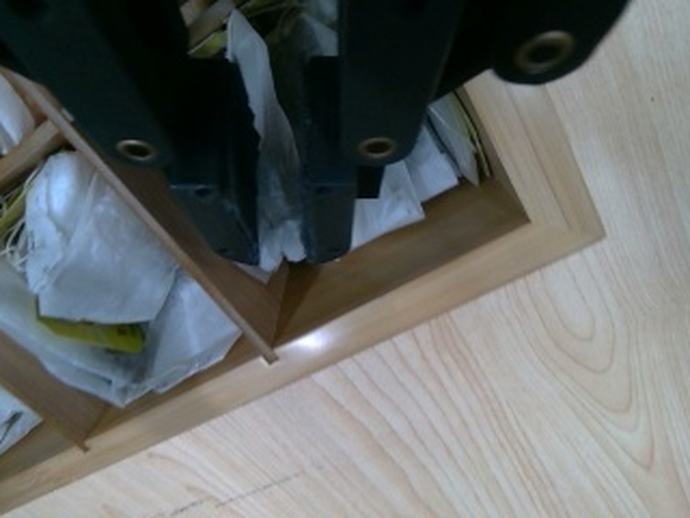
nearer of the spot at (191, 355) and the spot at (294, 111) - The spot at (294, 111).
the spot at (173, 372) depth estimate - 12.9 cm.
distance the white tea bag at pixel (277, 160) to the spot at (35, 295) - 7.7 cm.
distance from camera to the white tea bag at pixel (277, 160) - 9.2 cm.
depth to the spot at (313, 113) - 7.2 cm.
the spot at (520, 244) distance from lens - 9.9 cm.
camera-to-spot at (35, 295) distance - 11.8 cm.
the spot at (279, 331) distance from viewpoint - 11.9 cm.
